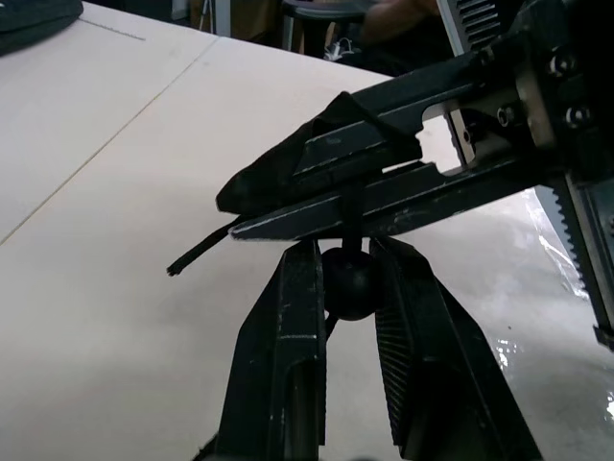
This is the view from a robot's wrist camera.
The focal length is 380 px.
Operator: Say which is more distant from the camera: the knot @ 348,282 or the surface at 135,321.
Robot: surface at 135,321
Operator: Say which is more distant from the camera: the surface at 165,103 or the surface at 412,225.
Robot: surface at 165,103
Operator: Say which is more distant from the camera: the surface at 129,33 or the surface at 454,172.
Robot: surface at 129,33
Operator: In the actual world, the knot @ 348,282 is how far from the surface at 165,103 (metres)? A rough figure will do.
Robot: 0.35
